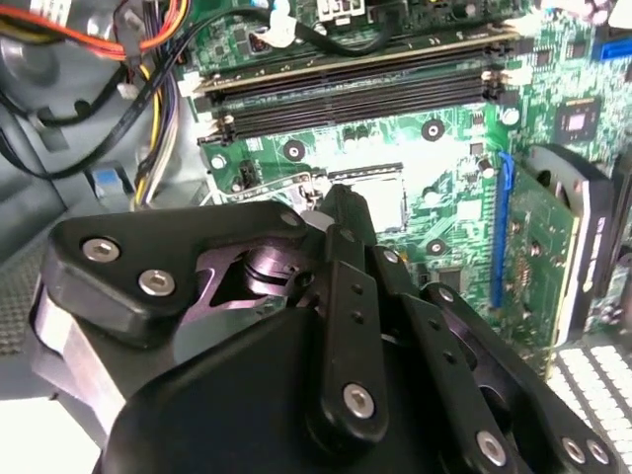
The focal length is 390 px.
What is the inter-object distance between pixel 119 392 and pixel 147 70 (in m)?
0.17

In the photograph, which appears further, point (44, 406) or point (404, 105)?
point (404, 105)

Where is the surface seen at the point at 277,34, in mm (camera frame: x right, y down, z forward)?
(-16, -89, 173)

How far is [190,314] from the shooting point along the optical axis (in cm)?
9.6

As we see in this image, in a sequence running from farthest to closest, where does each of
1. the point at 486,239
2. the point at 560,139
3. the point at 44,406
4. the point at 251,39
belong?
the point at 486,239 → the point at 560,139 → the point at 251,39 → the point at 44,406

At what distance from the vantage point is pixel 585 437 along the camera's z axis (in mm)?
84

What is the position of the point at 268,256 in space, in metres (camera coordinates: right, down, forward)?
(-0.013, 0.006, 0.110)

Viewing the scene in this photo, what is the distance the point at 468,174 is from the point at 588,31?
8.2cm

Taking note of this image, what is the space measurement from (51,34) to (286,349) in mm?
202

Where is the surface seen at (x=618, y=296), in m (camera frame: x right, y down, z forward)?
(0.203, 0.041, 0.258)

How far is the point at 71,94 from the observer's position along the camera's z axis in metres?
0.22

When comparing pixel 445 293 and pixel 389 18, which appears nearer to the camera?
pixel 445 293

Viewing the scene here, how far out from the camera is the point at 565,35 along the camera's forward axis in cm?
17.9

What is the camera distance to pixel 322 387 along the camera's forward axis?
0.06 m

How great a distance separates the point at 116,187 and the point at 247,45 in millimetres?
124

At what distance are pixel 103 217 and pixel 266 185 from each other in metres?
0.15

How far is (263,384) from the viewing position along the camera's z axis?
66 mm

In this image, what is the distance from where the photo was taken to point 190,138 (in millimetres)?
227

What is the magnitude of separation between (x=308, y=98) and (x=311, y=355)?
0.15m

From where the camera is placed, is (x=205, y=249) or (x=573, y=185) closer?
(x=205, y=249)

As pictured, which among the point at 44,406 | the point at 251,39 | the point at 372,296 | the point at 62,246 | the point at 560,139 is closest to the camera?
the point at 62,246

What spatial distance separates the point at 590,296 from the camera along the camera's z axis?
0.17 m

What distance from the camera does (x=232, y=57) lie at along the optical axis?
0.19 m
